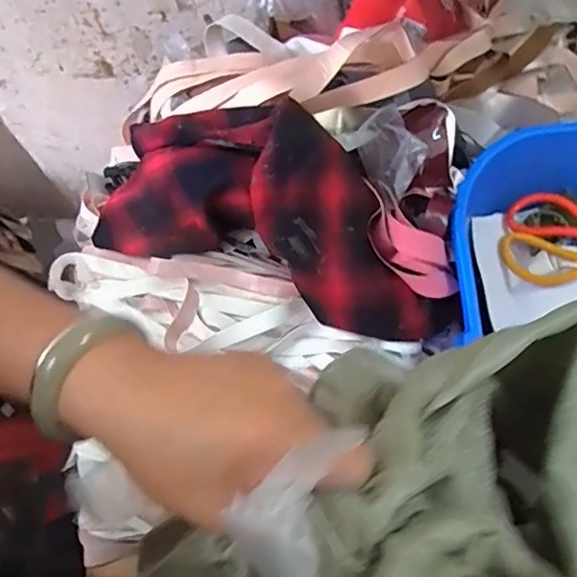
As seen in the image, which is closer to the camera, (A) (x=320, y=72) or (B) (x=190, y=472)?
(B) (x=190, y=472)

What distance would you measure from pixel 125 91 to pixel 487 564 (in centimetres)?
78.8

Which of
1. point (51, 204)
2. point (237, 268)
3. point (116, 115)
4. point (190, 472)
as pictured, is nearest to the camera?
point (190, 472)

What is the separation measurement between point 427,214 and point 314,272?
130 millimetres

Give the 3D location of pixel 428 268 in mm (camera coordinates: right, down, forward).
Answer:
(143, -21, 566)

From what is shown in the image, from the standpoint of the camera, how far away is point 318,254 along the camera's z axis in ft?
1.788

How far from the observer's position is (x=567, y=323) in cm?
32.8

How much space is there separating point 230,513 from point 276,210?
14.39 inches

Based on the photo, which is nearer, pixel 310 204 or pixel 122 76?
pixel 310 204

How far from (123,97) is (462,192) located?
0.529 metres

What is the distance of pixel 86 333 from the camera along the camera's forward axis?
0.888ft

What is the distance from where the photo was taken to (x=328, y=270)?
54.8 centimetres

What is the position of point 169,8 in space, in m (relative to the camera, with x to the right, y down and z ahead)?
(-0.141, -0.334, 0.664)

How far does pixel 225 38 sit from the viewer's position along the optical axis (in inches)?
26.06

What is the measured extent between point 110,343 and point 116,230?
41.7cm

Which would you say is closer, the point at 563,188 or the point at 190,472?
the point at 190,472

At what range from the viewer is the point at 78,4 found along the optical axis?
65.5 cm

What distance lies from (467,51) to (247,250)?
1.082ft

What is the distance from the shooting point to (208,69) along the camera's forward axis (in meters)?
0.637

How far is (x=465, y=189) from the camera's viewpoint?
579 millimetres

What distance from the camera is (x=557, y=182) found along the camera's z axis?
64.7 centimetres

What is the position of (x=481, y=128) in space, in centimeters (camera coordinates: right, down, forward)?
(22.9, -19.0, 66.1)

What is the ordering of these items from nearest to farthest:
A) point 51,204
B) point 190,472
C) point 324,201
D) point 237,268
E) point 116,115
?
point 190,472, point 324,201, point 237,268, point 116,115, point 51,204
